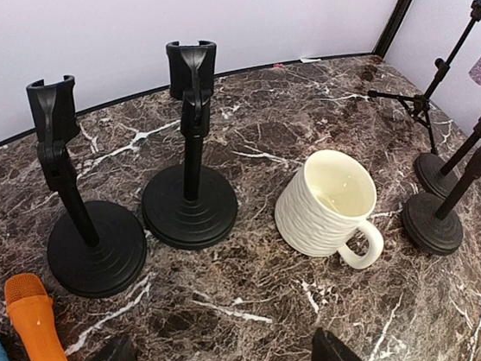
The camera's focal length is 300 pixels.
Q: If I tell the robot to shift its gripper leftward in the camera frame, will that help it reach the microphone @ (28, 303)?
A: yes
Q: Suppose the cream mug and the microphone were aligned directly in front of the lens, one behind the other. Which would hide the other, the microphone or the cream mug?
A: the microphone
Q: If the microphone and the cream mug swapped places, on which side of the microphone would the cream mug then be in the image, left or right?
A: left
Q: Considering only the cream mug and the microphone, is the microphone in the foreground or the background?
A: the foreground
